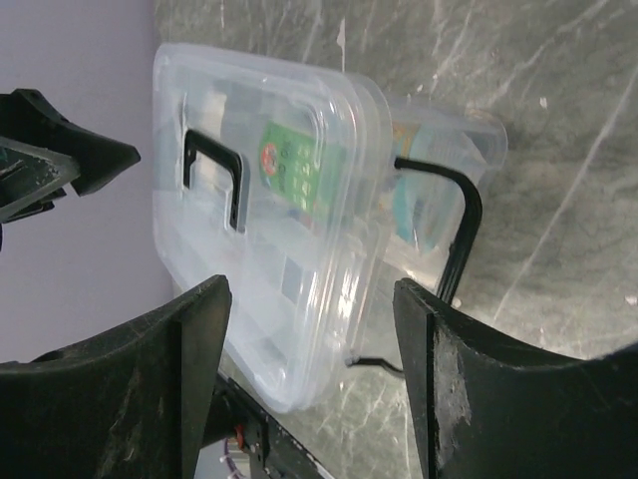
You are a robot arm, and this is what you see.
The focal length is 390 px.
Range to pixel (188, 54)?
Answer: 24.1 cm
I want to know how far pixel (274, 54) is from the camera.
Answer: 39.9 cm
From where this photo was taken, how far away is pixel (365, 130)?
Answer: 13.7 cm
Need the closer of pixel (560, 282) and pixel (538, 455) to the camera.
Answer: pixel (538, 455)
Which is nearer to us in this shot, pixel (592, 77) or pixel (49, 183)?
Answer: pixel (592, 77)
How far is pixel (274, 54) located from pixel (49, 183)?
Answer: 24.3 cm
Estimate the real-world distance between pixel (560, 282) and pixel (538, 455).
Answer: 18.4 cm
